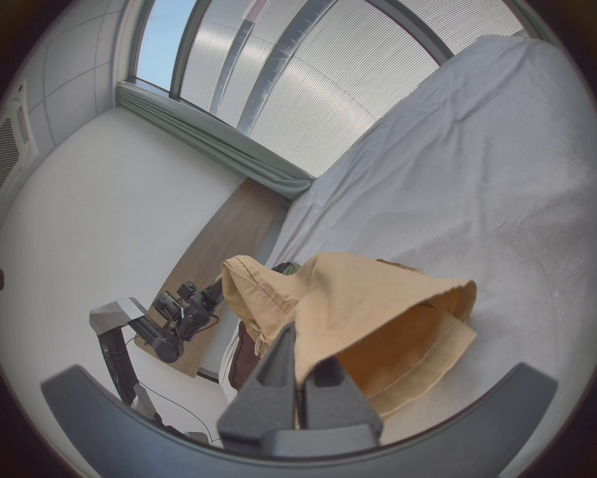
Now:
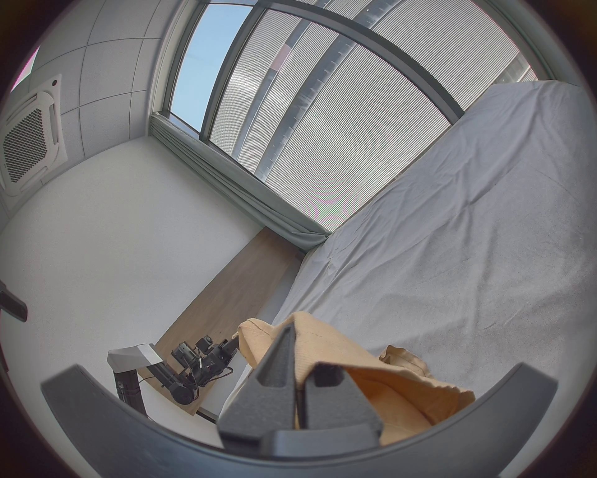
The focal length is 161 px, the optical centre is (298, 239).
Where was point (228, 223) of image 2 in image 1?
[208, 179]
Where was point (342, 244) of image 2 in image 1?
[327, 185]
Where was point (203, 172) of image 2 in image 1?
[176, 130]
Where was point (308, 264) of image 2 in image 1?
[294, 211]
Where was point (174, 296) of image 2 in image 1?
[160, 258]
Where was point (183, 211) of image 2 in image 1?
[159, 173]
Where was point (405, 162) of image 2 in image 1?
[392, 102]
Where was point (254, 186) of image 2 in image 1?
[233, 137]
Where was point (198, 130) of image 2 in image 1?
[167, 89]
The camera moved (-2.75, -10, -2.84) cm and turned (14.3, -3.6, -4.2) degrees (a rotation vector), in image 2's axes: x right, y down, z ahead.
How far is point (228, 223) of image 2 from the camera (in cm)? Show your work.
Match in image 1: (208, 179)
Lens distortion: too large to triangulate
Depth ≈ 138.6 cm
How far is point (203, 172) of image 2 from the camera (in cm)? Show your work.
Match in image 1: (176, 130)
Lens distortion: too large to triangulate
Depth ≈ 139.1 cm
